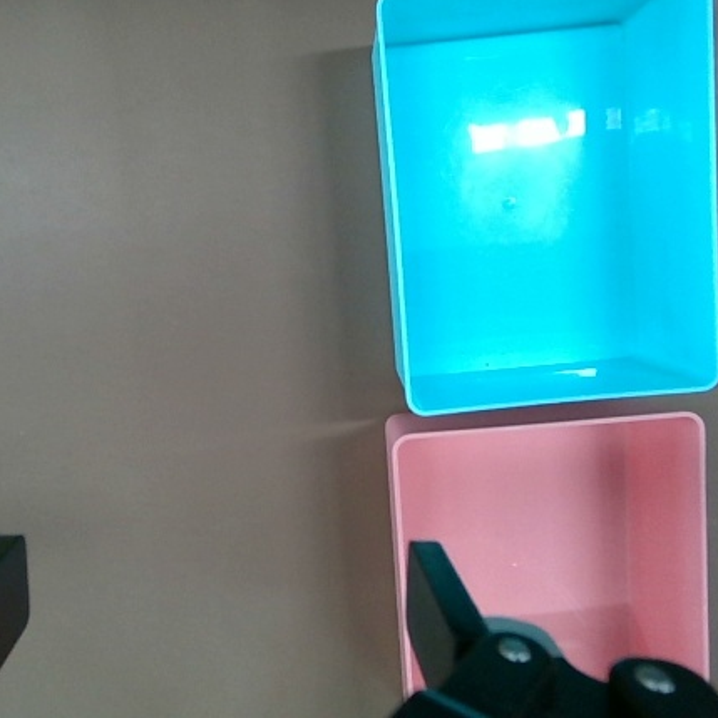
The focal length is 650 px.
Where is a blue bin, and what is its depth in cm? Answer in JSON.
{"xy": [546, 99], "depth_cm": 56.9}
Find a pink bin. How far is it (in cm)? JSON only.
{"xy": [571, 526], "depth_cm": 60.1}
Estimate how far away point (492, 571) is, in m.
0.608
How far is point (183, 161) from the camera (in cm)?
58.4
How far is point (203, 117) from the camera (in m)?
0.580
